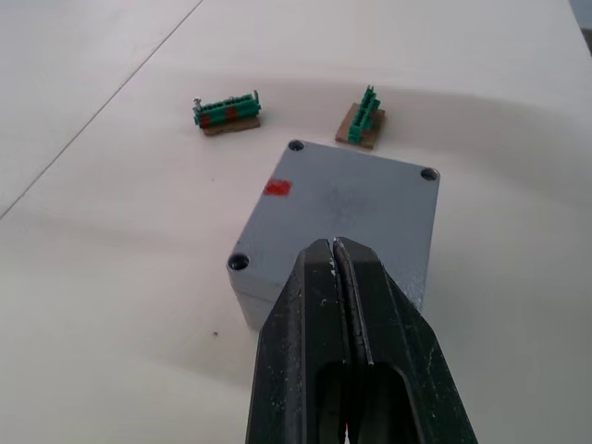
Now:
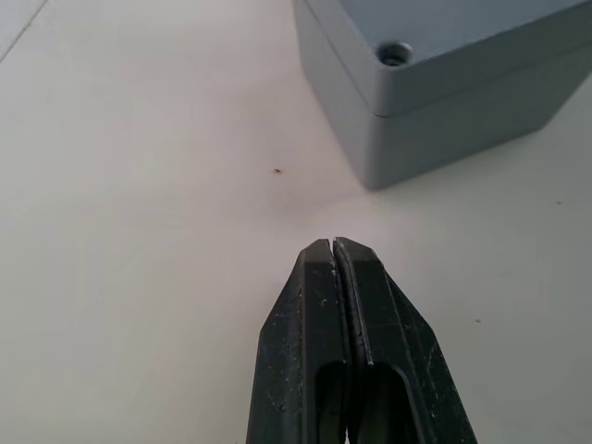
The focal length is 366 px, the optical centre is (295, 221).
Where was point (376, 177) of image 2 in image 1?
hidden
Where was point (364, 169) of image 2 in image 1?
hidden
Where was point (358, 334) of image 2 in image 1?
on the gripper
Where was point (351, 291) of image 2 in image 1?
on the gripper
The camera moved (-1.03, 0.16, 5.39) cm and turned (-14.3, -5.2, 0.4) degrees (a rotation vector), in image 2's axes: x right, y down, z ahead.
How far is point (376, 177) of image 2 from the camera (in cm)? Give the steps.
Same point in image 1: hidden, so can't triangulate
Estimated depth ≈ 13.4 cm
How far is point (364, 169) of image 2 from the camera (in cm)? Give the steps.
Same point in image 1: hidden, so can't triangulate
Estimated depth ≈ 13.2 cm
